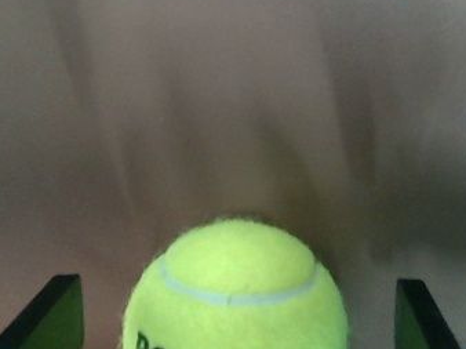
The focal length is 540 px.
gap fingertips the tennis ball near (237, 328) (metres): 0.03
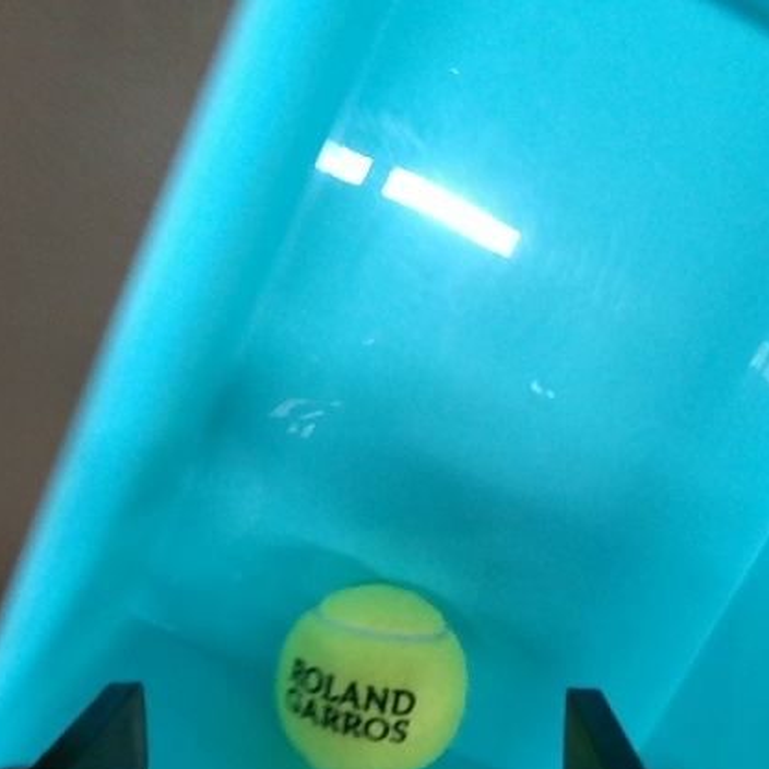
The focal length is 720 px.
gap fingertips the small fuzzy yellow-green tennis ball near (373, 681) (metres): 0.07
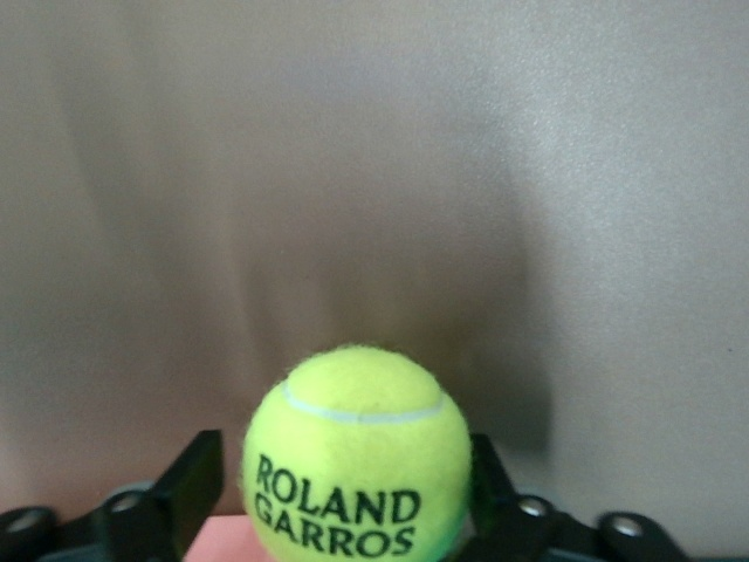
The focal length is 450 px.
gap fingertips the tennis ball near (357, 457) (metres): 0.06
